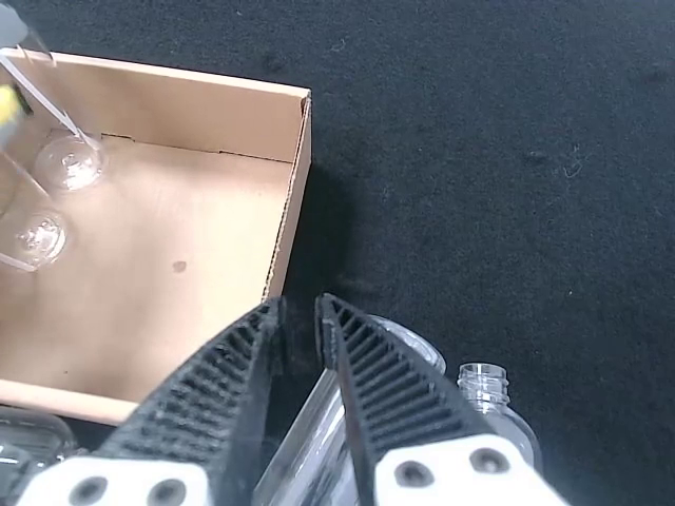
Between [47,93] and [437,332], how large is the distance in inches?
8.10

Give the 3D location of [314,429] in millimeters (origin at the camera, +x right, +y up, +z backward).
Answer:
(-6, -69, -179)

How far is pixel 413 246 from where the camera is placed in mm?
238

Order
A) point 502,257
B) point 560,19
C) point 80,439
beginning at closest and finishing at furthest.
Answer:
point 80,439 → point 502,257 → point 560,19

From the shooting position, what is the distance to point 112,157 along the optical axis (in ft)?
0.837

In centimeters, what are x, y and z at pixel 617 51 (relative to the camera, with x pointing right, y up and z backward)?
(17.7, 12.1, -29.7)

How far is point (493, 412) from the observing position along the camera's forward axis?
176 millimetres

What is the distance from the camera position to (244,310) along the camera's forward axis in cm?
21.9

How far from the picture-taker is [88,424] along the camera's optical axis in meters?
0.197

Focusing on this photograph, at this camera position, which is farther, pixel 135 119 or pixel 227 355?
pixel 135 119

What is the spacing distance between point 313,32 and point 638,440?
27.7 cm

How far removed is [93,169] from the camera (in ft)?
0.823

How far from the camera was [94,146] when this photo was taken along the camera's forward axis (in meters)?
0.254

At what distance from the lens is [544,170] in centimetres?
25.8

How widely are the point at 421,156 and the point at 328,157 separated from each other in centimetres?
5.1

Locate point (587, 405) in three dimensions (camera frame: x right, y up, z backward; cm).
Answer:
(11.0, -6.8, -20.5)

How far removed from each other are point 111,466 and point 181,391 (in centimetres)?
2.2

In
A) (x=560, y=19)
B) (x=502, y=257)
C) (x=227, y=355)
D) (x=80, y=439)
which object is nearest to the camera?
(x=227, y=355)

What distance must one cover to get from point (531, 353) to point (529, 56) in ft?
0.612

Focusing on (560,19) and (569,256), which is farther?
(560,19)

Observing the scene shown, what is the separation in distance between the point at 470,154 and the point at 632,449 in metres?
0.157

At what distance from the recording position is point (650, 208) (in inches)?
9.77

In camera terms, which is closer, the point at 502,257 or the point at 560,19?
the point at 502,257
